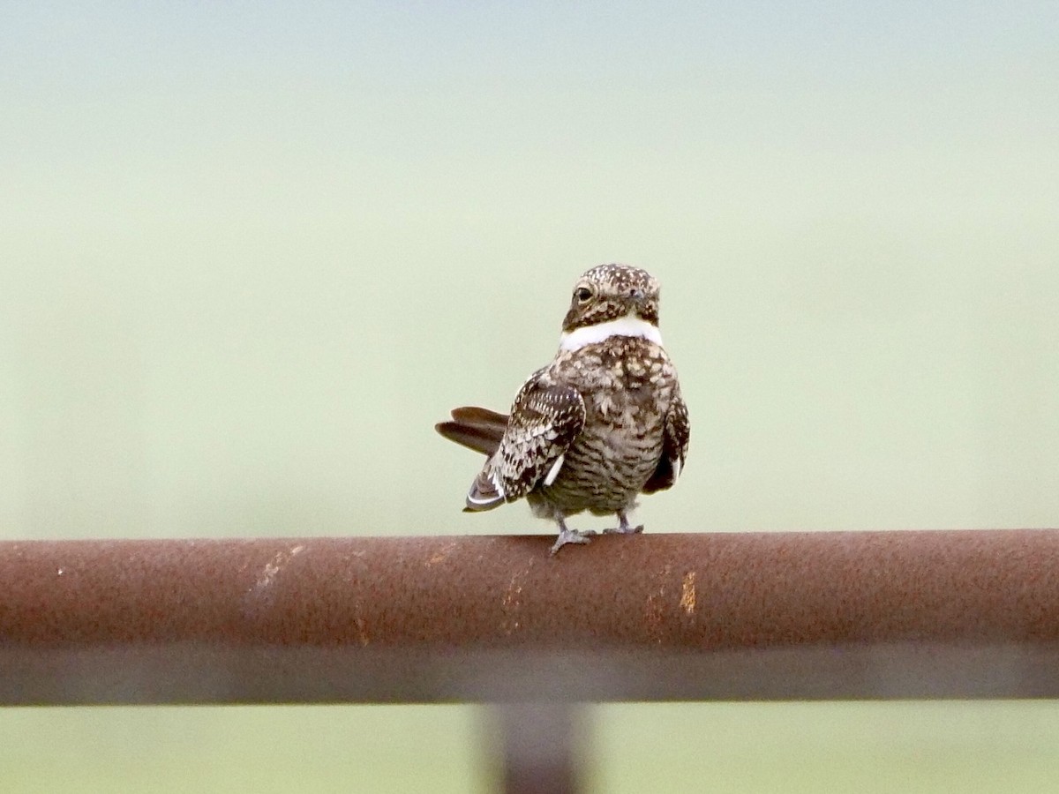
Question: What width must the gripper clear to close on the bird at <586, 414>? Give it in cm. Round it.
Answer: 10 centimetres

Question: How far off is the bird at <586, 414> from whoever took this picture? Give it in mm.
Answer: 1021 millimetres

